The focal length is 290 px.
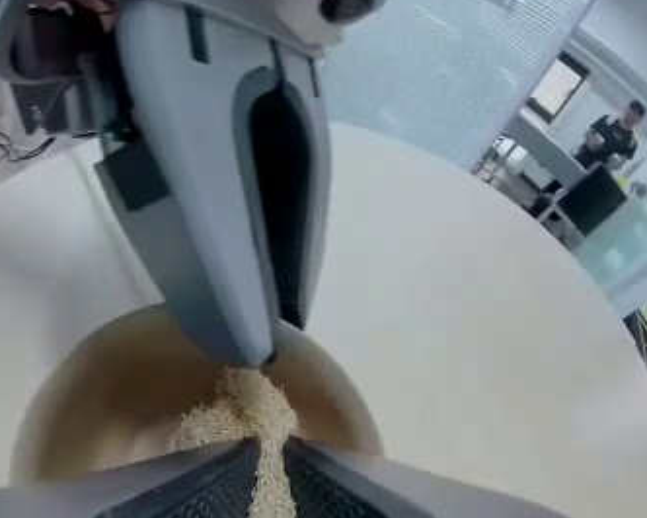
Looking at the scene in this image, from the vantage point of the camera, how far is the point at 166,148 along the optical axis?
6.1 cm

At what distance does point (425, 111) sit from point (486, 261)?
4.526ft

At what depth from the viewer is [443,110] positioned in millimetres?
1360

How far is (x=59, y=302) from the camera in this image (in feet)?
0.395

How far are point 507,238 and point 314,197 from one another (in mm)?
365

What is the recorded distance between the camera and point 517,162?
10.694 ft

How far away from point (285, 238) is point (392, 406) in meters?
0.114

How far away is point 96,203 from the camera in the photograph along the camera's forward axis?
0.167 metres

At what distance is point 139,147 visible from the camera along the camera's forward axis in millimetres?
63

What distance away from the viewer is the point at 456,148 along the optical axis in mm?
1398

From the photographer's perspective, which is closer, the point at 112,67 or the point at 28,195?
the point at 112,67

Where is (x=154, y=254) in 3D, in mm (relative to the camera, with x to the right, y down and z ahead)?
(-42, -2, 67)

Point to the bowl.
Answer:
[88,388]

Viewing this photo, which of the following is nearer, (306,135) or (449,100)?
(306,135)

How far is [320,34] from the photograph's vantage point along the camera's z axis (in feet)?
0.307

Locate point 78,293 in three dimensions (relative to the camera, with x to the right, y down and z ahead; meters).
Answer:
(-0.136, 0.016, 0.129)

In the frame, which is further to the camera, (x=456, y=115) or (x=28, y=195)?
(x=456, y=115)

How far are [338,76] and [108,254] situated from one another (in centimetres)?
182.9
